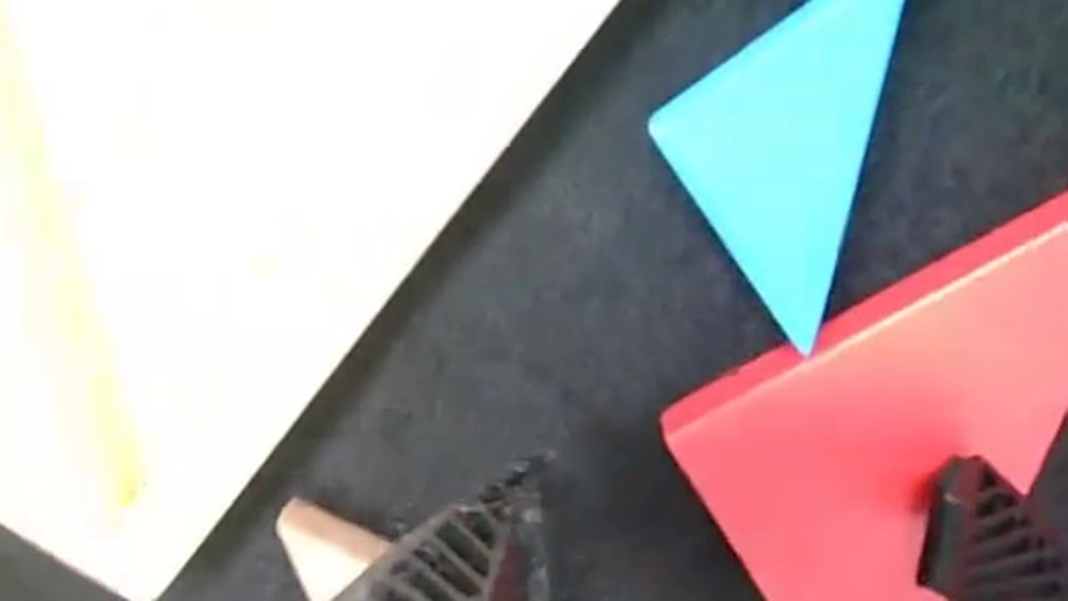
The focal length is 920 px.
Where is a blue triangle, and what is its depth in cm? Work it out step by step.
Pixel: (795, 133)
Edges: (676, 96), (867, 146)
Size in pixels = sqrt((867 - 676)**2 + (146 - 96)**2) = 197 px
Real size ~ 2.3 cm
Distance from the camera = focal length * real size / size in pixels = 920 * 2.3 / 197 = 10.7 cm
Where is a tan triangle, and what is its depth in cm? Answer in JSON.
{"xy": [321, 546], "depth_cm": 12.8}
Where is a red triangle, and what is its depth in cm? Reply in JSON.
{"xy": [915, 397], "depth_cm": 12.1}
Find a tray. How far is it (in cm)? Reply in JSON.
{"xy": [295, 154], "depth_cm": 10.8}
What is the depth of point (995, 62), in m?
0.11
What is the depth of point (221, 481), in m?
0.12
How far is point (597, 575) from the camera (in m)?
0.14
